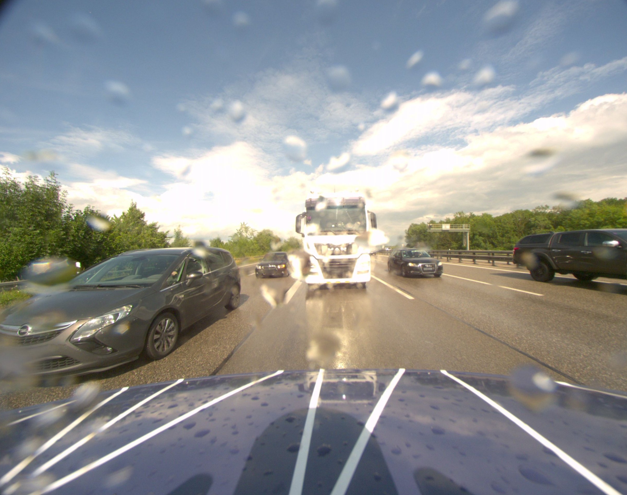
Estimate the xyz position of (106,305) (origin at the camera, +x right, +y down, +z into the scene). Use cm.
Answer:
(-270, 76, 320)

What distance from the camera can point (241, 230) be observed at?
5768 cm

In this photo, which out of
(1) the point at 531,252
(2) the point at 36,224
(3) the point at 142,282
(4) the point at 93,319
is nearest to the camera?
(4) the point at 93,319

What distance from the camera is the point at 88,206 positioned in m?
15.9

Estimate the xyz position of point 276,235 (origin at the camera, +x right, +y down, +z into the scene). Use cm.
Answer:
(-1127, -379, 7412)

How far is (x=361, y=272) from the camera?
28.9 ft

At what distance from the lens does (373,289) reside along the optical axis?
8891mm

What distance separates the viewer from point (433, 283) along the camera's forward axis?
385 inches

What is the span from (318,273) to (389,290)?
2.70 metres

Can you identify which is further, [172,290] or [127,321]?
[172,290]

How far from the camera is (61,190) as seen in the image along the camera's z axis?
1370 centimetres

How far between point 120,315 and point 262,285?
26.8 feet

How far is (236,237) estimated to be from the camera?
169ft

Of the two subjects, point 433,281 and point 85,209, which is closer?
point 433,281

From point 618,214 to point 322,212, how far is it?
51.5 metres

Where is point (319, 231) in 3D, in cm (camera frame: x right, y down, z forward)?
(28, -67, 967)

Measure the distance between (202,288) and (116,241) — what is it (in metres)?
15.8

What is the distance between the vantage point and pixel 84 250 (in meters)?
13.7

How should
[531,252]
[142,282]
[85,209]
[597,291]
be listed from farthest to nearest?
[85,209]
[531,252]
[597,291]
[142,282]

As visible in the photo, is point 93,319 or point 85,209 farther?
point 85,209

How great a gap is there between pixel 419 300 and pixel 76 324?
7.12 meters

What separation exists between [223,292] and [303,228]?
3.77m

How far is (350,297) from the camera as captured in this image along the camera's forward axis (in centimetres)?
794
